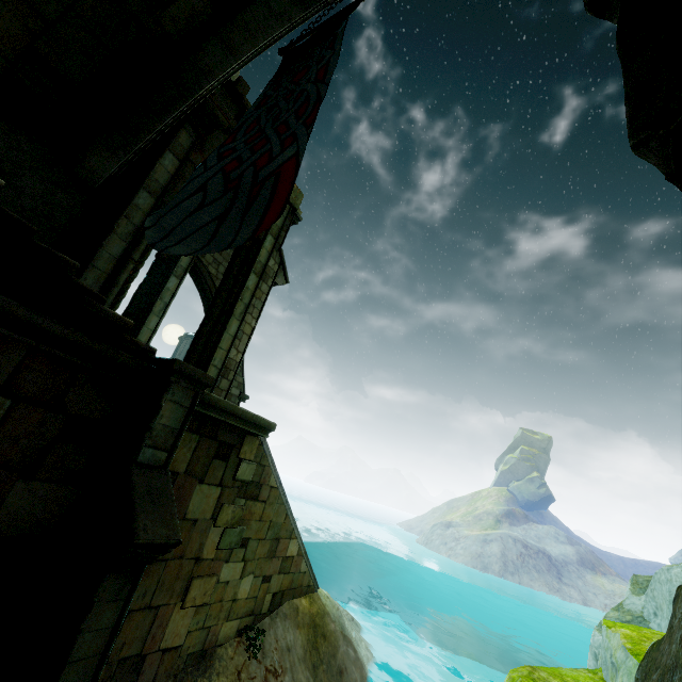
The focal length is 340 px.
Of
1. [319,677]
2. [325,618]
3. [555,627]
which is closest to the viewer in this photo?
[319,677]

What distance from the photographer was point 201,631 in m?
6.36

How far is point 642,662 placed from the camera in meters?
2.79

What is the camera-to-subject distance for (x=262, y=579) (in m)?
7.74

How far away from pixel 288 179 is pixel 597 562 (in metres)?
58.0

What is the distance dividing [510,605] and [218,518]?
3789 cm

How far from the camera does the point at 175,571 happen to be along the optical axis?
19.1 feet

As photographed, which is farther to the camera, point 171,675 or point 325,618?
point 325,618

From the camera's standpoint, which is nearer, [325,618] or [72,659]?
[72,659]

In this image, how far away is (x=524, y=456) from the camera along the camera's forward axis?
227 feet

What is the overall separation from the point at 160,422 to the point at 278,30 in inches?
277

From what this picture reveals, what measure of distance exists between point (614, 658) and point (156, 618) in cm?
772

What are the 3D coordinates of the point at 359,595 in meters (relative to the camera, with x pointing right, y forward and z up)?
(1.96, 35.75, -26.64)

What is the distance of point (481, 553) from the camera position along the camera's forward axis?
130 feet

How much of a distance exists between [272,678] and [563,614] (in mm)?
37923

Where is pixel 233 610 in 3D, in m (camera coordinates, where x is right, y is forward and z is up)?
(-2.21, 7.03, -5.55)

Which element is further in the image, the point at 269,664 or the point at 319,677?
the point at 319,677

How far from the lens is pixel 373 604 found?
33438 millimetres

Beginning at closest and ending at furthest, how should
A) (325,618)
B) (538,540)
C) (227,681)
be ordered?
(227,681) → (325,618) → (538,540)

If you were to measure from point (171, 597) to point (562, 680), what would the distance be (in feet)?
20.9

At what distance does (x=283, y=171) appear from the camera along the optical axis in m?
3.89

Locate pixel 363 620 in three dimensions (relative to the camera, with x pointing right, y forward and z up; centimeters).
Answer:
(93, 1388, -1139)

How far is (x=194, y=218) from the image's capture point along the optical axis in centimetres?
369
